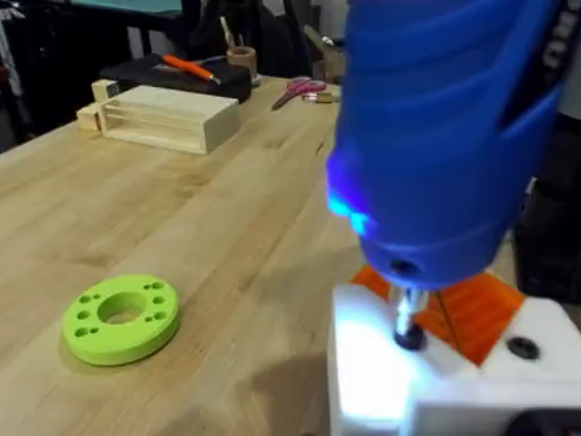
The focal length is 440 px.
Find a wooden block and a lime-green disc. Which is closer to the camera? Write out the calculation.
Wooden block: pixel (168, 119), depth ≈ 65.4 cm
Lime-green disc: pixel (120, 319), depth ≈ 37.1 cm
Comparison: 37.1 < 65.4
Answer: lime-green disc
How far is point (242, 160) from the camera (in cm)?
64.2
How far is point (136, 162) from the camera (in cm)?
62.2
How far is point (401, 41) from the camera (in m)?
0.097
